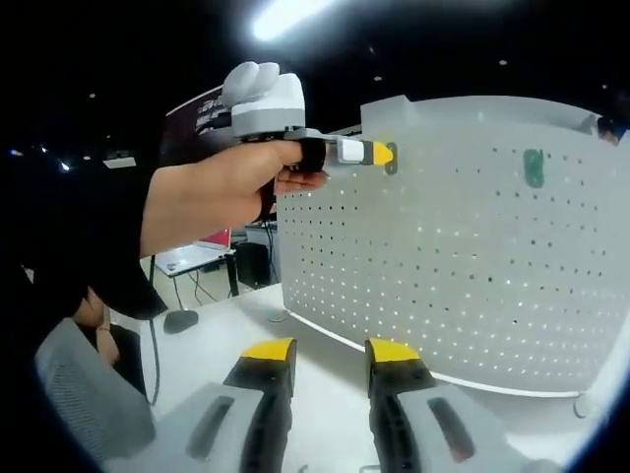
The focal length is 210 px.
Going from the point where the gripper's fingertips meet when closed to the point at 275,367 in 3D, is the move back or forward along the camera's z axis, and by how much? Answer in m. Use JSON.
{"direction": "back", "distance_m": 0.051}

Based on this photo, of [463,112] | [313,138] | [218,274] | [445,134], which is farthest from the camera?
[218,274]

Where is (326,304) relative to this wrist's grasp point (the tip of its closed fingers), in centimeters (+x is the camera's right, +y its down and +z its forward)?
(-1.2, 6.7, 26.7)

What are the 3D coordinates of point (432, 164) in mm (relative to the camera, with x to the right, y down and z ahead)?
(134, -98, 227)

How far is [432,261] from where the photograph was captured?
24.7cm

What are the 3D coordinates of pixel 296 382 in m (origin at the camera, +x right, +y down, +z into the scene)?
(-0.047, 0.221, 0.269)

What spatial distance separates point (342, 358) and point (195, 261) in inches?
21.62

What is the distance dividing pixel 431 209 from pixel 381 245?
0.09 meters

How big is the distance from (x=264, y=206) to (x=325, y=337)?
313 mm

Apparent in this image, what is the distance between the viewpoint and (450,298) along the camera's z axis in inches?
9.16

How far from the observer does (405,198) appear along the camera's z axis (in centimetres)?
26.1

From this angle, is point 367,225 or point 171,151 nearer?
point 367,225

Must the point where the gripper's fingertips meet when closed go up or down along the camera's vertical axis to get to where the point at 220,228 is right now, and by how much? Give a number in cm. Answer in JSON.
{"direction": "up", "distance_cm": 6.6}

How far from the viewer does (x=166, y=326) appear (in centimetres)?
35.4

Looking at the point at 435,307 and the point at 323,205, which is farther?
the point at 323,205

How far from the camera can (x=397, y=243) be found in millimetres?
279

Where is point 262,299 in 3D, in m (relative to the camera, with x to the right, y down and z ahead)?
(-0.189, 0.169, 0.575)

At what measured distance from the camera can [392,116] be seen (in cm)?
244.3

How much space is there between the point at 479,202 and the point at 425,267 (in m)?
0.11

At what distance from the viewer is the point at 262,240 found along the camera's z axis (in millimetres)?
2816

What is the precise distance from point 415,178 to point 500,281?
172mm

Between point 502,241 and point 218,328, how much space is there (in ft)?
1.79

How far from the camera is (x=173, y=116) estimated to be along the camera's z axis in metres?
0.63

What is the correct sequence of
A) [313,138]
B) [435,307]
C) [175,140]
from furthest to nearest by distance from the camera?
1. [175,140]
2. [435,307]
3. [313,138]

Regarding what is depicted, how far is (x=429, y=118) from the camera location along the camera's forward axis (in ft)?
7.21

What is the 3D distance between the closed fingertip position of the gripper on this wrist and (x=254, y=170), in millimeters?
125

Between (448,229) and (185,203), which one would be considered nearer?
(185,203)
